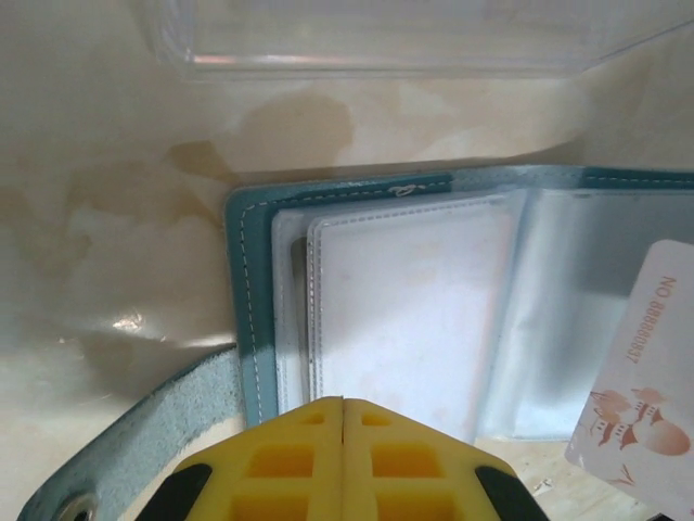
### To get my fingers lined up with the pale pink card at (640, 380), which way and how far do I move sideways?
Right 75 mm

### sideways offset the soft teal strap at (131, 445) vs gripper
Left 44 mm

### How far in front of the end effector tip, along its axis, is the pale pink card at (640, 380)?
14 mm

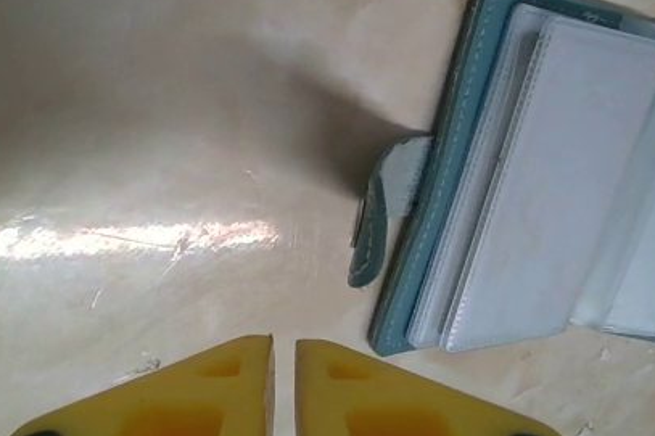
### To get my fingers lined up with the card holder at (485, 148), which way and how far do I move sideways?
Right 50 mm

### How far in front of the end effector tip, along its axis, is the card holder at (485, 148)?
73 mm

